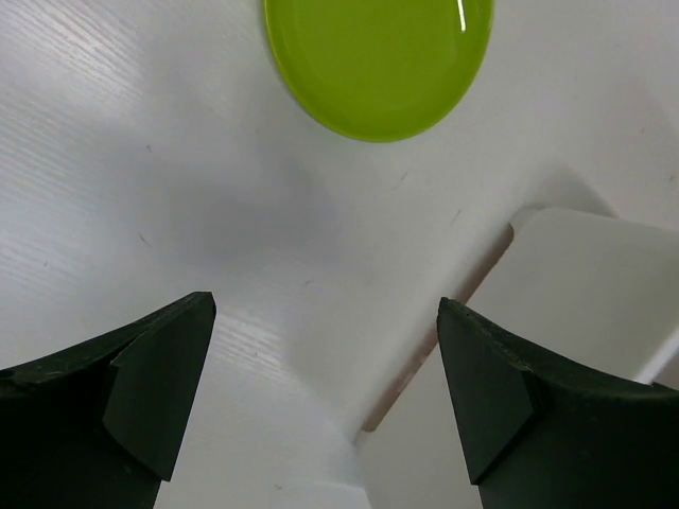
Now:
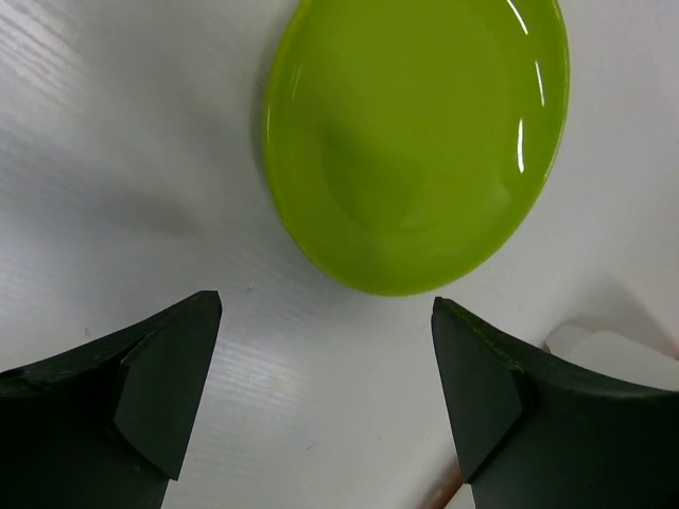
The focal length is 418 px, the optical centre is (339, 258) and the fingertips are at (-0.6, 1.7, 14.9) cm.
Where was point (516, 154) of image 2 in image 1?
[459, 16]
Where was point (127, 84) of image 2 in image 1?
out of view
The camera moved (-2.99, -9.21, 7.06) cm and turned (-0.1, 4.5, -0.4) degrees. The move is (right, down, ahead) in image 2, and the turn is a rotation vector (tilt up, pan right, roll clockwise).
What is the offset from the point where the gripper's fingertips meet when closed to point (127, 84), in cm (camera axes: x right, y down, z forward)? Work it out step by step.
Match in image 1: out of view, so can't triangulate
Estimated depth ~ 13.4 cm
Right of the camera ~ -6.9 cm
Down from the camera ~ -5.7 cm
Offset = (right, down, depth) - fingertips = (-6.9, -5.7, 13.4) - (-0.6, 1.7, 14.9) = (-6.3, -7.4, -1.5) cm
Is that point where the fingertips would close? no
